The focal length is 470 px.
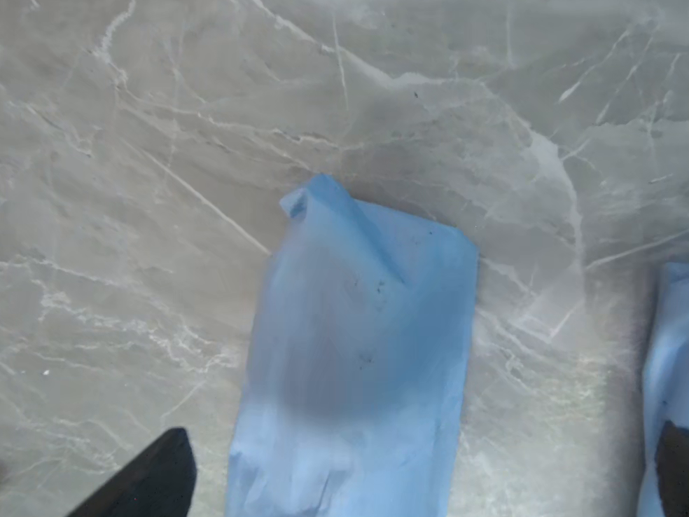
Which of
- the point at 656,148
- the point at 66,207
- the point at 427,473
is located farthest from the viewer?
the point at 66,207

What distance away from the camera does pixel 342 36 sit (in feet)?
0.605

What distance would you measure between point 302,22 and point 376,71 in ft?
0.117

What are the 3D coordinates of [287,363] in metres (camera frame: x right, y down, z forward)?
(-0.015, 0.027, 0.147)

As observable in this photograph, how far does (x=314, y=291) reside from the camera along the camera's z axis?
143 millimetres

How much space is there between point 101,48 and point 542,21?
0.178 m

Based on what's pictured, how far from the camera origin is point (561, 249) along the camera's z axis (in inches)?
6.73

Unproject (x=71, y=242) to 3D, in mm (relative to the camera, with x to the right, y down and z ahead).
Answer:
(-100, -8, 200)

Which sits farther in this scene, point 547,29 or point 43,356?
point 43,356

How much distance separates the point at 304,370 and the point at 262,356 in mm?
15

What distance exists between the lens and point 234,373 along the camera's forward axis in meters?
0.190

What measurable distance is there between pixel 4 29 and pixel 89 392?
0.137 metres

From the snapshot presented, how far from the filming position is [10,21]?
20.5 centimetres

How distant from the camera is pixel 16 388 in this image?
20.2 centimetres

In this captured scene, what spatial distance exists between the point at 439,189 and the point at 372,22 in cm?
6.9

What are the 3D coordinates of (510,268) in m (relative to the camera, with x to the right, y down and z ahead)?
(0.064, 0.004, 0.174)

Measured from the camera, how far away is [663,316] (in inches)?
5.79

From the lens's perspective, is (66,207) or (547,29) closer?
(547,29)

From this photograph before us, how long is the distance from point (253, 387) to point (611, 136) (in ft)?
0.505

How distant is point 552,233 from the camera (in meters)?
0.171

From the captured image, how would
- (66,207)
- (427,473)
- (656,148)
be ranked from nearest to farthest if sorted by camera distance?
(427,473) → (656,148) → (66,207)

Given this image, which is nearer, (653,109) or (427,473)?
(427,473)

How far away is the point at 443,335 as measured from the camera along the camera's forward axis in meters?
0.145
